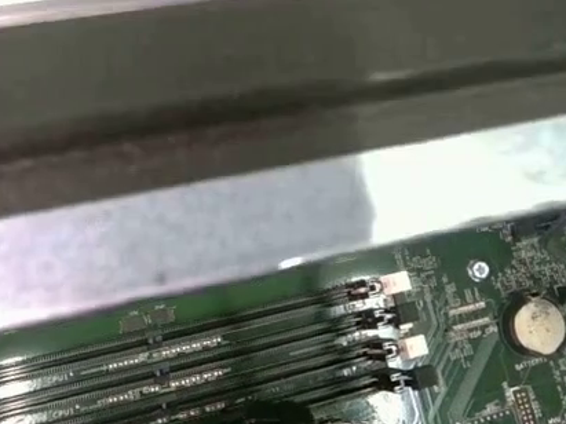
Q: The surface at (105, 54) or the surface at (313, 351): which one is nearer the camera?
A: The surface at (105, 54).
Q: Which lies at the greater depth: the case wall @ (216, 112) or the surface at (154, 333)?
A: The surface at (154, 333).
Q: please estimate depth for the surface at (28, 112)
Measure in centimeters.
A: ~3.1 centimetres.
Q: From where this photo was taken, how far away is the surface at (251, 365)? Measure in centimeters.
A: ~17.9 centimetres.
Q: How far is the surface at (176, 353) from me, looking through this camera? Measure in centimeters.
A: ~17.5 centimetres.
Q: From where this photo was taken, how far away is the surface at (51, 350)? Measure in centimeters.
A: ~16.7 centimetres.
